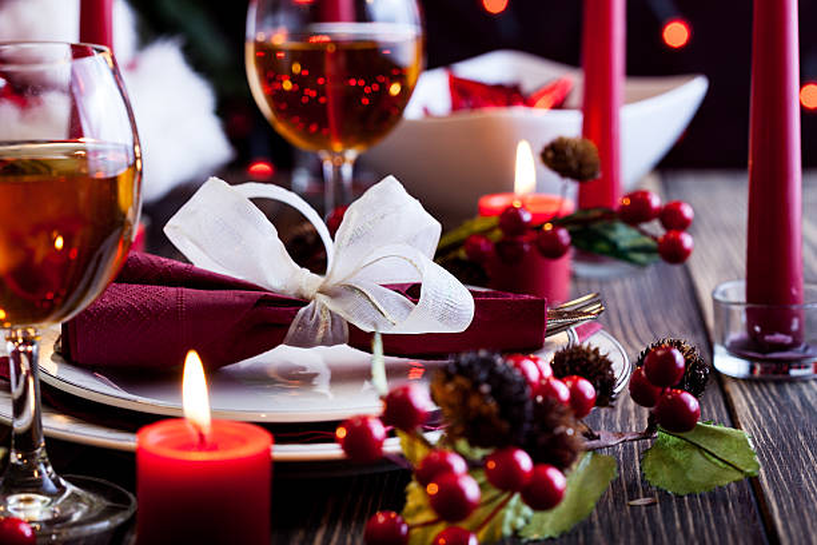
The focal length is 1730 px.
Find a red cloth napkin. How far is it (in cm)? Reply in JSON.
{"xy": [254, 321], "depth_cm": 65.8}
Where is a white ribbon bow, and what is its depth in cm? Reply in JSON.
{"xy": [351, 259], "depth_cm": 68.6}
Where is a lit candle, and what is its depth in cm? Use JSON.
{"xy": [531, 261], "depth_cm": 82.6}
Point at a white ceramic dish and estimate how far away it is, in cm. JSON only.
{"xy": [494, 134], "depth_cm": 102.0}
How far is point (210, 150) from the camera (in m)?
1.155
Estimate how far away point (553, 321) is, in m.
0.684
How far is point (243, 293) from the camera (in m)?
0.661
